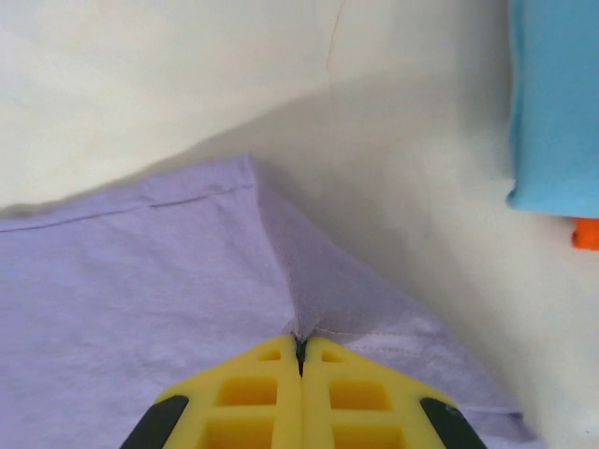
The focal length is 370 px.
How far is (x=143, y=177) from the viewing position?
7.11 inches

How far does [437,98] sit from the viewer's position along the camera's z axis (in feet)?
0.516

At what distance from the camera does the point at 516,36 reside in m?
0.129

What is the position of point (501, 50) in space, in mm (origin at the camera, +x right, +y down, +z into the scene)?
(85, -72, 151)

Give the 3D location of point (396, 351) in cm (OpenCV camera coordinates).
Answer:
(4.4, 5.6, 16.3)

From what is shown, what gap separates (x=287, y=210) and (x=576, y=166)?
0.110m

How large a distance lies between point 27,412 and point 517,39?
29.4cm

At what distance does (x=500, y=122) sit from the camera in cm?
15.5

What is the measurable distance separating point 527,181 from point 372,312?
8.0cm

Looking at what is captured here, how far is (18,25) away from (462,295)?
25.0 cm

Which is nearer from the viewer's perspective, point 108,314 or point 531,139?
point 531,139

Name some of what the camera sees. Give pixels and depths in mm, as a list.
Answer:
- lavender cloth [140,281]: 186 mm
- folded light blue t-shirt [552,103]: 120 mm

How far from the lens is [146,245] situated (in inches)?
7.20

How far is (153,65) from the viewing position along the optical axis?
0.569 feet

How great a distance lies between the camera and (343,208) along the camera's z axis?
168 millimetres

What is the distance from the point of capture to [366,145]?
6.44 inches

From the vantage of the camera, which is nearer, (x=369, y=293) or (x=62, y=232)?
(x=369, y=293)

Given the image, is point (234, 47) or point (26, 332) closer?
point (234, 47)
